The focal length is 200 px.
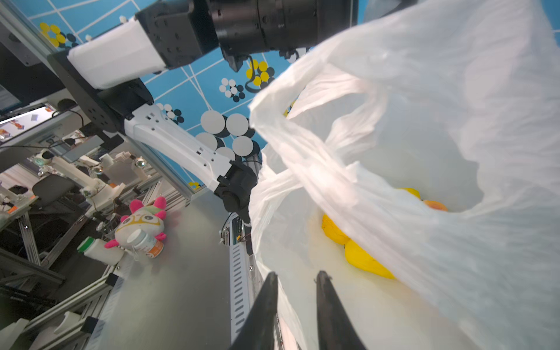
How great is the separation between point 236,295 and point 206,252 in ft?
0.545

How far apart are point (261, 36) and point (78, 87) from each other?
29.1 centimetres

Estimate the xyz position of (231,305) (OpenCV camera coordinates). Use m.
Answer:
(-0.124, 0.247, 0.377)

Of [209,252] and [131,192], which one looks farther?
[131,192]

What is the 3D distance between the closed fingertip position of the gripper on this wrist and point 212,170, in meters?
0.351

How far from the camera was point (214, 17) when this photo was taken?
19.7cm

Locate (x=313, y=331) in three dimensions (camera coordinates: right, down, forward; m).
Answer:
(0.012, 0.100, 0.128)

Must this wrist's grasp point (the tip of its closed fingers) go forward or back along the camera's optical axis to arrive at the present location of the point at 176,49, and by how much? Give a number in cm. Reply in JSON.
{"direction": "forward", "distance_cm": 12.5}

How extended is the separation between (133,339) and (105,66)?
1.643 feet

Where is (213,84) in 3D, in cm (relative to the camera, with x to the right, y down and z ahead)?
(-26.0, -25.2, 61.5)

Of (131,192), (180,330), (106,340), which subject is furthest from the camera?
(131,192)

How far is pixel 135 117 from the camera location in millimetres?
338

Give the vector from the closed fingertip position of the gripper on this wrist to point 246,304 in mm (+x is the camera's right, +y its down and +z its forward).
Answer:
(-90, 187, 270)

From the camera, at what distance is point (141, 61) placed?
0.794ft

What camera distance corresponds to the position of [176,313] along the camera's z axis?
41.6 cm

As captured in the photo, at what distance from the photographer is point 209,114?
2.142 feet

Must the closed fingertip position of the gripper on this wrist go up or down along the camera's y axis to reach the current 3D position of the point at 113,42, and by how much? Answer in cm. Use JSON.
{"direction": "up", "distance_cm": 19.5}

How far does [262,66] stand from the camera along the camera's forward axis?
63.2cm

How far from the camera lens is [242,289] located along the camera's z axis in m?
0.390

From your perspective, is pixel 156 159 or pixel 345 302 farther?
pixel 156 159

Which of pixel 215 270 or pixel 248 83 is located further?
pixel 248 83

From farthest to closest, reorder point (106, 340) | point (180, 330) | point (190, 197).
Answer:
point (190, 197) → point (106, 340) → point (180, 330)

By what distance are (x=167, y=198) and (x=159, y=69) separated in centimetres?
70.6

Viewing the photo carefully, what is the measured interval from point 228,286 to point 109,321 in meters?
0.346

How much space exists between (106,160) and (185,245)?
2.423 ft

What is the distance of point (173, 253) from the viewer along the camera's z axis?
21.81 inches

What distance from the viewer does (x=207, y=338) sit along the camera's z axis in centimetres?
35.1
